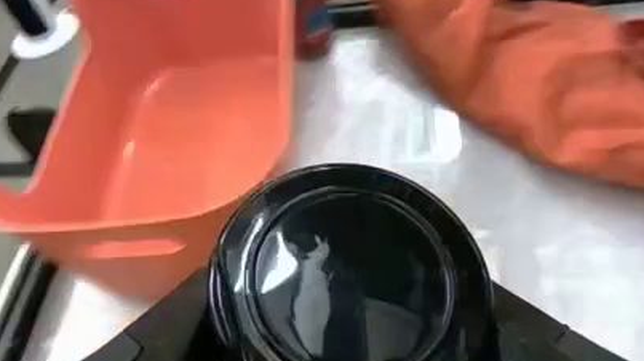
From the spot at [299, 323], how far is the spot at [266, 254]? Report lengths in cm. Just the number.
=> 1.2
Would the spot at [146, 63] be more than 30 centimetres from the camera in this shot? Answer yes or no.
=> Yes
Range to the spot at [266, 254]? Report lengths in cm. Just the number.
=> 8.0
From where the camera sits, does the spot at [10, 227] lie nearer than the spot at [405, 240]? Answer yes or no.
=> No
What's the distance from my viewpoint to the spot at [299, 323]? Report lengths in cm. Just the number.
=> 7.4
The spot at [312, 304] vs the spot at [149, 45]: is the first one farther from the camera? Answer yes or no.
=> No
